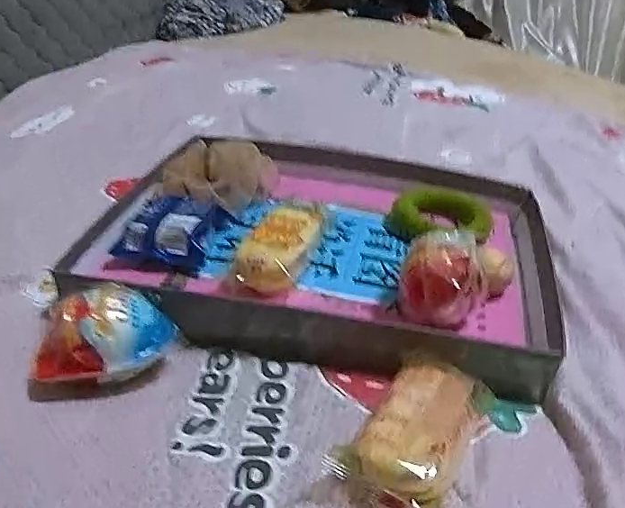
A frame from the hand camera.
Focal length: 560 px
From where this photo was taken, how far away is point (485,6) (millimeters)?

2272 millimeters

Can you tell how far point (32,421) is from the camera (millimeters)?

250 millimeters

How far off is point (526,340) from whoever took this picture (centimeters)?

31.9 centimeters

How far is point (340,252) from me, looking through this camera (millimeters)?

393 millimeters

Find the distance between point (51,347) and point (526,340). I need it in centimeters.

27.3 centimeters

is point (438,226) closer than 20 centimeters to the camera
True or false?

false

